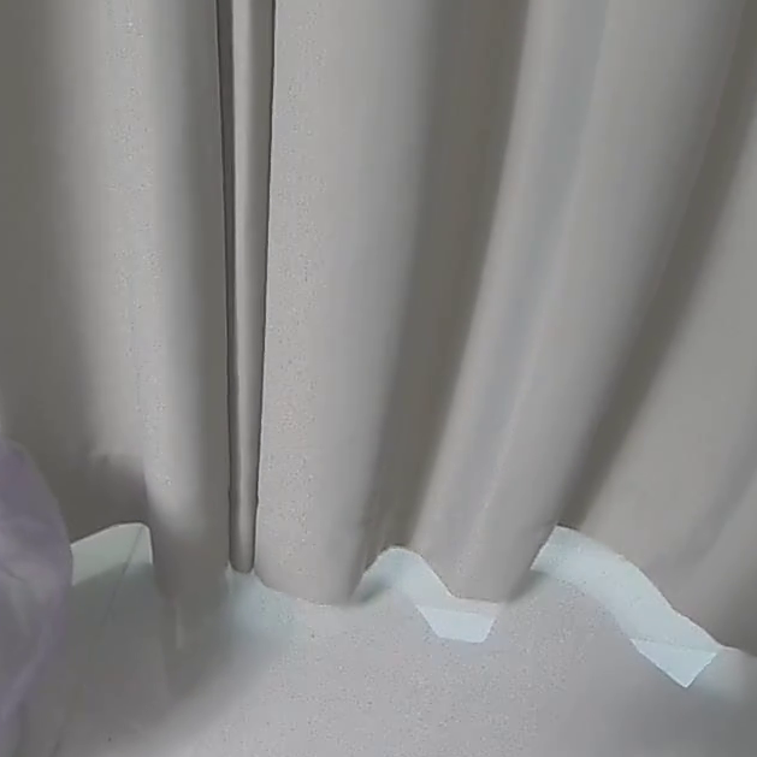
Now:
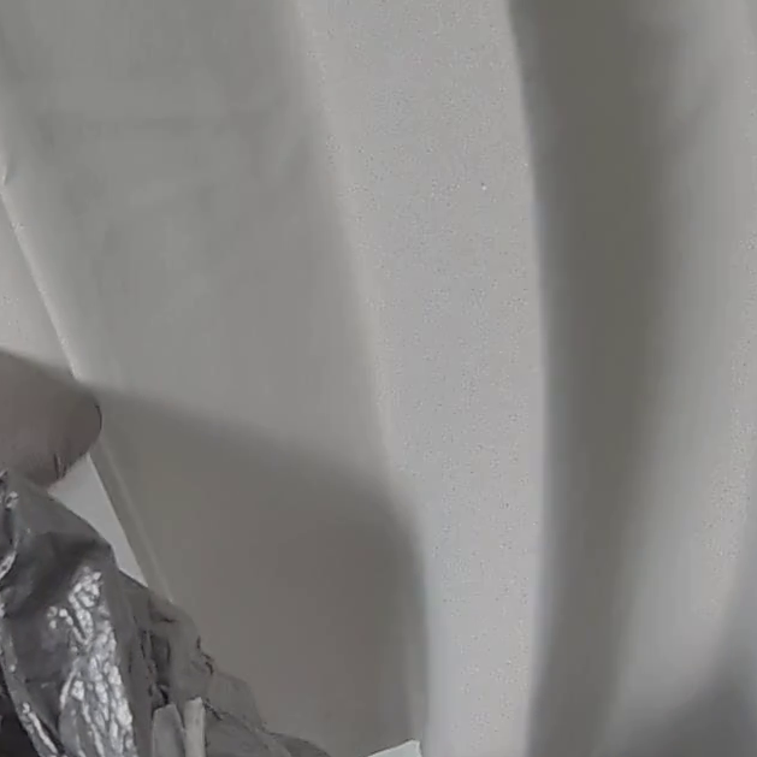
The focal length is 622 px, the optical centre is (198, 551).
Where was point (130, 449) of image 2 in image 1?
out of view
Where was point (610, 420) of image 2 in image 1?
out of view
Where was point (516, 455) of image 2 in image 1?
out of view
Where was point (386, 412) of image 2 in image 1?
out of view
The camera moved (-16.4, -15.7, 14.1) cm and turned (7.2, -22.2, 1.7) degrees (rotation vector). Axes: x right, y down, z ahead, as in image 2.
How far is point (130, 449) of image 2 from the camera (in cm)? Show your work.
In image 1: out of view, so can't triangulate
Depth by eye ≈ 34.8 cm
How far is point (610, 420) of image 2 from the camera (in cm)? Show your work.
In image 1: out of view, so can't triangulate
Depth by eye ≈ 23.0 cm
